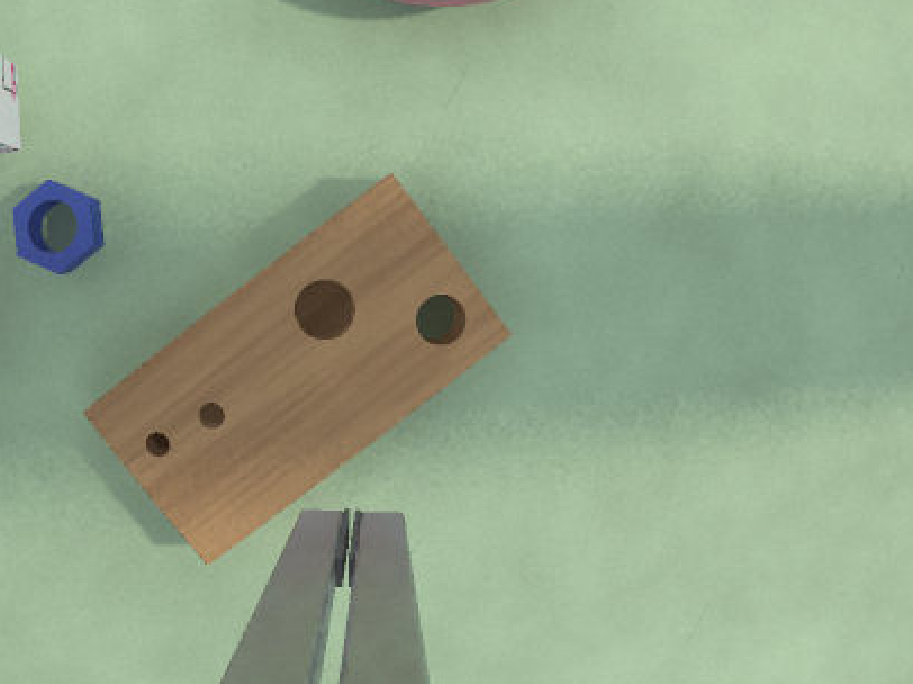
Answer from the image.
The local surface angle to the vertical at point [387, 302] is 90 deg.
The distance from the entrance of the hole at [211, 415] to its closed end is 0.006 m.
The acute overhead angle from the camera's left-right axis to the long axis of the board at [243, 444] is 37 deg.
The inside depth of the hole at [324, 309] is 0.013 m.
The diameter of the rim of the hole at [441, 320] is 0.011 m.
